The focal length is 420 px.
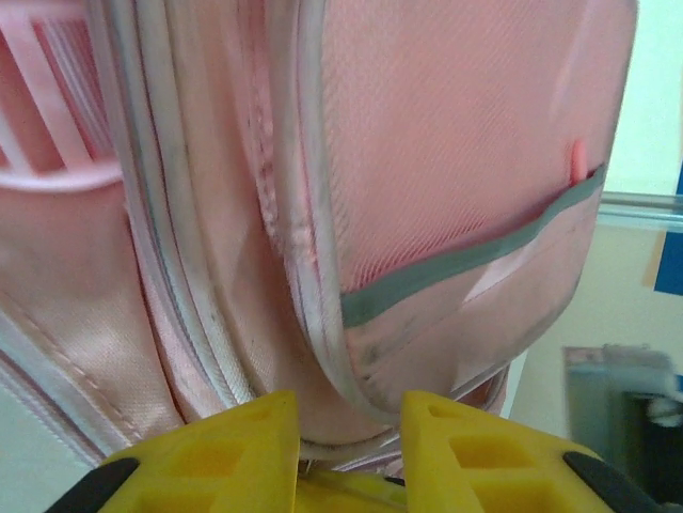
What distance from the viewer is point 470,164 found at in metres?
0.13

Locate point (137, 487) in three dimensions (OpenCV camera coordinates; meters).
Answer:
(-0.028, 0.032, 0.057)

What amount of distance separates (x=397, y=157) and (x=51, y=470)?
0.434ft

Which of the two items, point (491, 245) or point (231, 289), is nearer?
point (231, 289)

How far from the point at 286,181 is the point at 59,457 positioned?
0.11m

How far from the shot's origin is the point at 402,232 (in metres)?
0.11

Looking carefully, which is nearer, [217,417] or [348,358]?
[217,417]

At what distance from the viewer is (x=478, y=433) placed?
71 millimetres

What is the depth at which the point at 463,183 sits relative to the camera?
0.412 feet

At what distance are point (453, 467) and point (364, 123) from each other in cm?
6.9

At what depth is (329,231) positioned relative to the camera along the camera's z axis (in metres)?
0.09

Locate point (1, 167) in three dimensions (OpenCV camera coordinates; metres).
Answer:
(-0.061, -0.016, 0.075)

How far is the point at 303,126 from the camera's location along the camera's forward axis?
0.08 meters

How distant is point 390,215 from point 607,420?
0.229 ft

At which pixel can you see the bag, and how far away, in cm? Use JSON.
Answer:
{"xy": [448, 160], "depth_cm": 11.9}

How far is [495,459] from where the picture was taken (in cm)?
7.2

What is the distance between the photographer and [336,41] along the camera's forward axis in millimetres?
81

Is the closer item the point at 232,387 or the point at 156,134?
the point at 156,134
